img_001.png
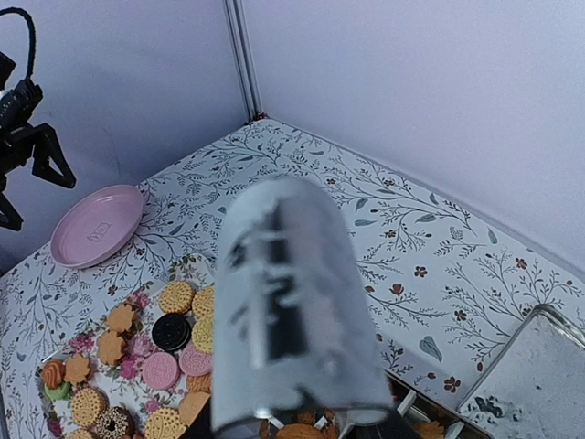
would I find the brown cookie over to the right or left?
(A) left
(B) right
A
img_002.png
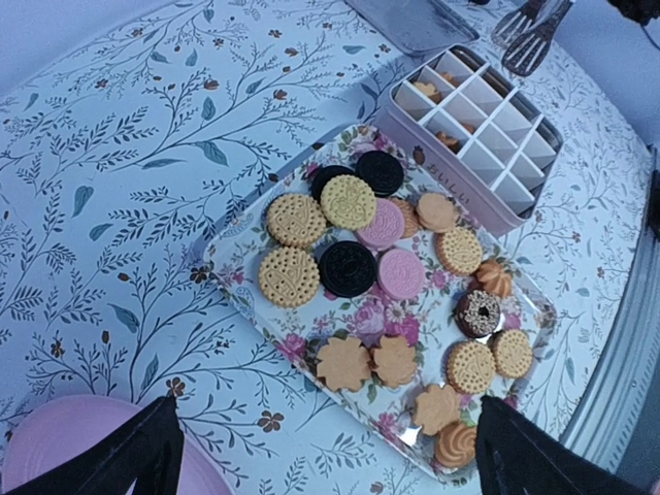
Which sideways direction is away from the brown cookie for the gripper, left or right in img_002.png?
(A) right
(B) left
B
